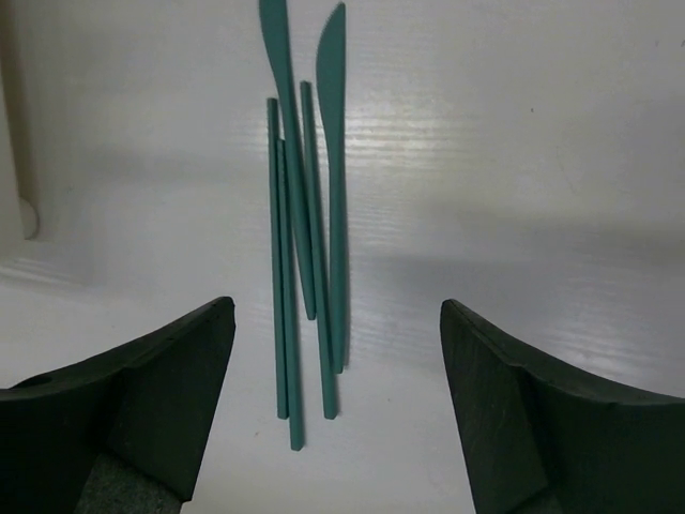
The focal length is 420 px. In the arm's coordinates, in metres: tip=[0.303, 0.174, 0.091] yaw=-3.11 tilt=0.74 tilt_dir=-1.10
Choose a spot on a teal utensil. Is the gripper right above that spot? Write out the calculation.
Teal utensil: at (332, 43)
Spot straight below the gripper: (393, 262)
Gap right in the picture ~ -0.032 m
Gap up in the picture ~ 0.107 m
Picture right, in the arm's axes = (cos(yaw), sin(yaw)) = (cos(-3.11), sin(-3.11)) = (-1.000, -0.032)
Picture up, in the arm's axes = (-sin(yaw), cos(yaw)) = (0.032, -1.000)
Move = gap right * picture right + gap up * picture up = -0.032 * (-1.000, -0.032) + 0.107 * (0.032, -1.000) = (0.035, -0.106) m
Goal = tip + move = (0.303, 0.174) + (0.035, -0.106) = (0.338, 0.068) m
Length of the move = sqrt(0.035**2 + (-0.106)**2) = 0.112 m
Lined up (within 0.02 m)? 0.112 >= 0.02, so no
